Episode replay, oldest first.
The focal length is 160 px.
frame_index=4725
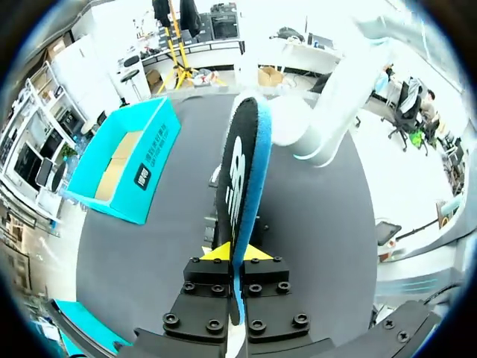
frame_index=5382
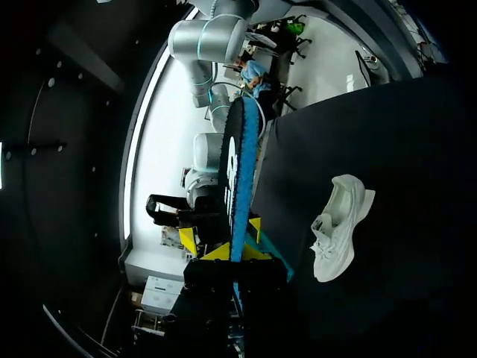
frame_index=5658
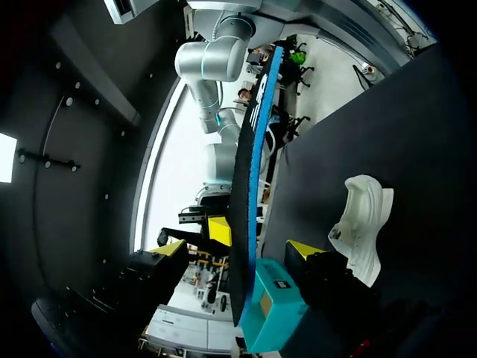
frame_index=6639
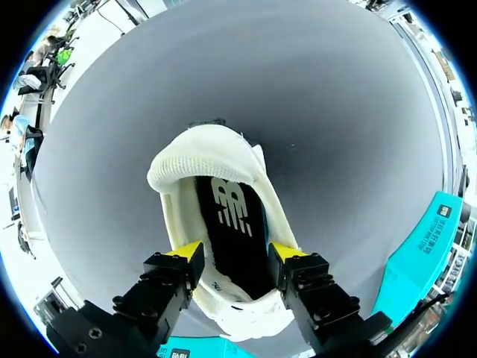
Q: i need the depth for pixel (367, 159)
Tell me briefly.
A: 16.7 centimeters or so.
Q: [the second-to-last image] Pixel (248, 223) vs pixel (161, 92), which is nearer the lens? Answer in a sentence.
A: The closer one is pixel (248, 223).
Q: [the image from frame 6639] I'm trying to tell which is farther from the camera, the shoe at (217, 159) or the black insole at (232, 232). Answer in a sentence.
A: My answer is the black insole.
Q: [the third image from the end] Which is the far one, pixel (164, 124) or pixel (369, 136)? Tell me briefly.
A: pixel (164, 124)
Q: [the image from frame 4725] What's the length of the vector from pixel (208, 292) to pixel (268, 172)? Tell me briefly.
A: Around 37.9 centimeters, point to point.
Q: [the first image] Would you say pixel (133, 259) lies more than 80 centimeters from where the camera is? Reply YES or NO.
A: NO
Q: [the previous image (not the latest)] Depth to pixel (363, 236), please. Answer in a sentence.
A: Pixel (363, 236) sits about 20.4 centimeters away.
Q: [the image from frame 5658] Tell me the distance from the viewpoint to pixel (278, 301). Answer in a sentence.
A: It's about 34.8 centimeters away.
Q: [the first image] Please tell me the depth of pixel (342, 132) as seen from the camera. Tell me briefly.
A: Around 26.4 centimeters.
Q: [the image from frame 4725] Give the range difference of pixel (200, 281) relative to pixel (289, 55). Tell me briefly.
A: Estimated -188.5 centimeters.
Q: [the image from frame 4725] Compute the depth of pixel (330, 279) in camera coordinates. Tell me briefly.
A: Roughly 27.5 centimeters from the viewpoint.
